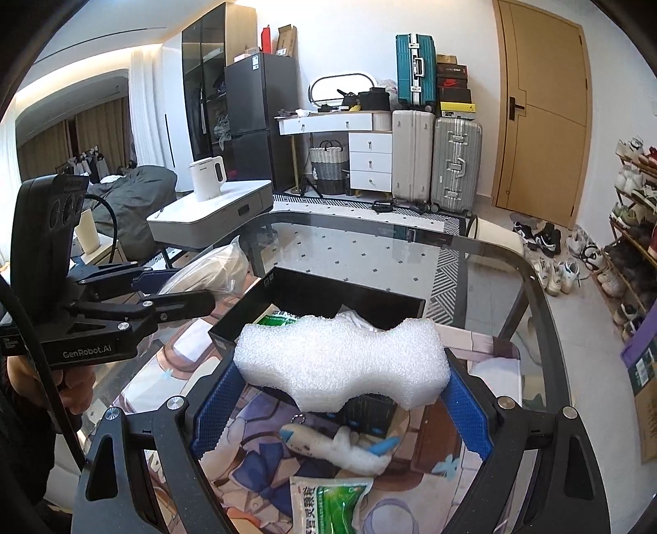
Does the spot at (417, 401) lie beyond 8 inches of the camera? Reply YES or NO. NO
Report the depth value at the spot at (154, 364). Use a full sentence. The distance from the camera to the spot at (154, 364) is 25.4 centimetres.
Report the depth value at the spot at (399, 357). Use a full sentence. The distance between the lens and the spot at (399, 357) is 9.7 centimetres.
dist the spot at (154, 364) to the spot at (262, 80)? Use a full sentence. A string stretched from the spot at (154, 364) to the spot at (262, 80) would measure 228.1 centimetres.
